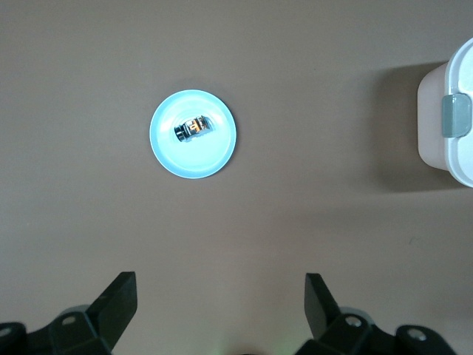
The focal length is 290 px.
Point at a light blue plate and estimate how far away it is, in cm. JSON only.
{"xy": [196, 158], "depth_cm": 62.3}
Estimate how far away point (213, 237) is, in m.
0.650
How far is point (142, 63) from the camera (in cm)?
60.6
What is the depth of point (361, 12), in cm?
55.9
